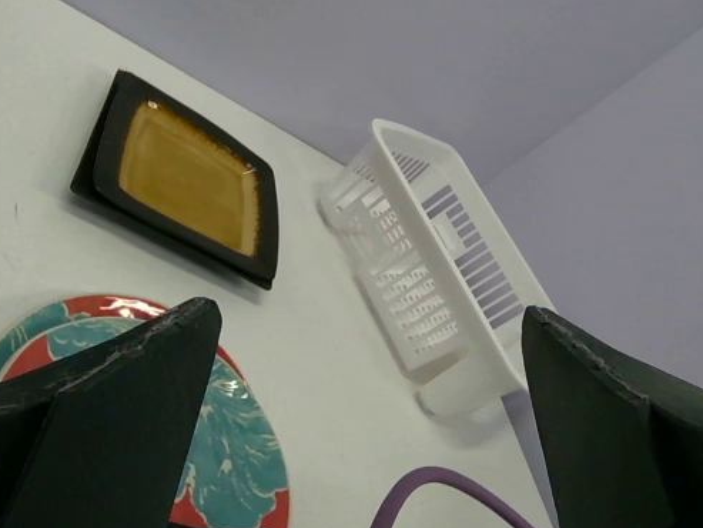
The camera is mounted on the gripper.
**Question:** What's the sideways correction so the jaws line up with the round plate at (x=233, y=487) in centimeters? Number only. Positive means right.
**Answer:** -10.7

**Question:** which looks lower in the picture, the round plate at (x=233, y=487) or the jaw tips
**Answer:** the round plate at (x=233, y=487)

